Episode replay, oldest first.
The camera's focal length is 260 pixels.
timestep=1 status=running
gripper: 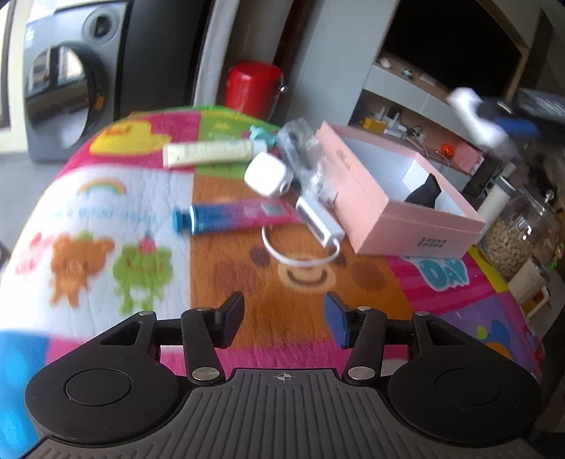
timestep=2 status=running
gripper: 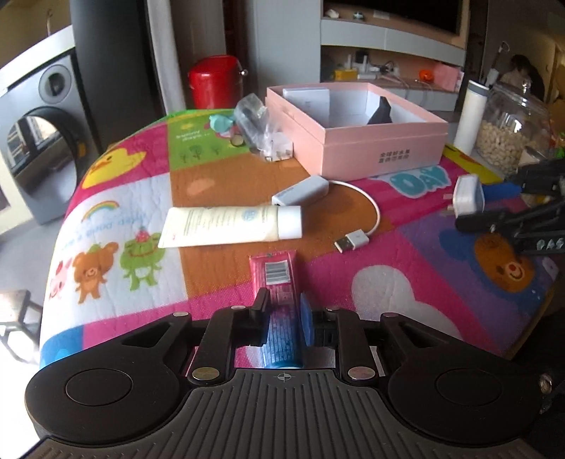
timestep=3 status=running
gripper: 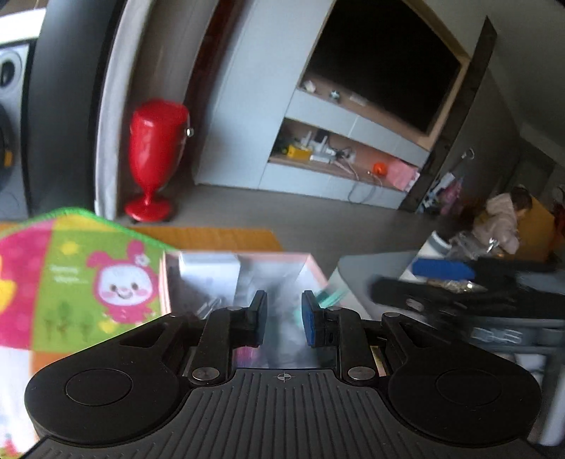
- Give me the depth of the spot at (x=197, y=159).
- 156.7 cm
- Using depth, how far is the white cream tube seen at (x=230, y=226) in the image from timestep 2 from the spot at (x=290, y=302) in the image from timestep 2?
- 10.3 cm
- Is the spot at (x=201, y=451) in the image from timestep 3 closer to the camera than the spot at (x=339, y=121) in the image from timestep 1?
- yes
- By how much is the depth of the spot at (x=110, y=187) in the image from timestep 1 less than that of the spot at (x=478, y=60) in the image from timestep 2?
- 164.6 cm
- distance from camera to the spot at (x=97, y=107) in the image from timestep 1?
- 88.5 cm
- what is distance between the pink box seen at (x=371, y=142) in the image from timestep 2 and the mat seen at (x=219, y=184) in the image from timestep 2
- 17.7 cm
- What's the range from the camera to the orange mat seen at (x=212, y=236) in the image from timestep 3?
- 43.5 cm
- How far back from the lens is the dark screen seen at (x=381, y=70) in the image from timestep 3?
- 167.1 cm
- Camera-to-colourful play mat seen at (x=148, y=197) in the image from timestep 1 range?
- 23.1 cm
